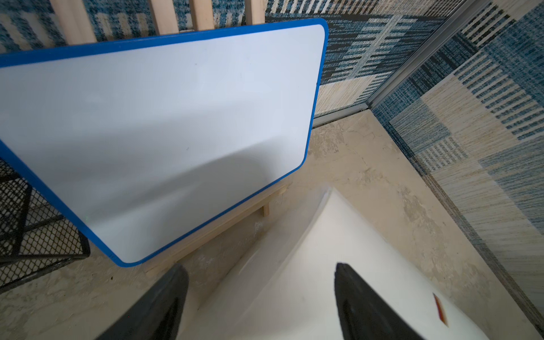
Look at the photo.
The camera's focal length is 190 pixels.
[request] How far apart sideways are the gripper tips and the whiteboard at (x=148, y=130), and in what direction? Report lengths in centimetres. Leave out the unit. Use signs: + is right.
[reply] -9.0
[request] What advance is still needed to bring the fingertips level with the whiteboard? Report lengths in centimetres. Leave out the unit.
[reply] 8.0
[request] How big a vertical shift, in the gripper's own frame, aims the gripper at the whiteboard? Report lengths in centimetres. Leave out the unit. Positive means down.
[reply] -4.5
